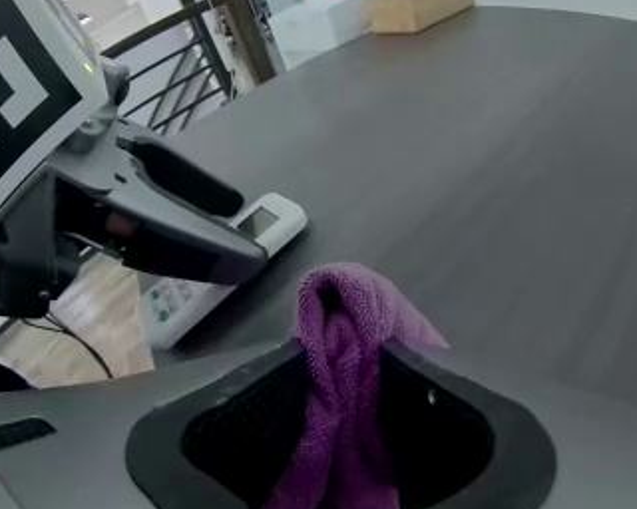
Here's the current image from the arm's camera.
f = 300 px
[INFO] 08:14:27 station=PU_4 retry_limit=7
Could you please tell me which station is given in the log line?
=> The station given in the log line is PU_4.
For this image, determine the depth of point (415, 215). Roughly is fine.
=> About 19 cm
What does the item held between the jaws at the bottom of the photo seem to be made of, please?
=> Soft woven fabric
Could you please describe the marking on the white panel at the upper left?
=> It has a bold black-and-white square pattern, like a printed marker.
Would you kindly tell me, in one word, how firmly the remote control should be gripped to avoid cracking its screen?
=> Gently
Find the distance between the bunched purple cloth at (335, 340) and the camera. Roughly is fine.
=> About 11 cm
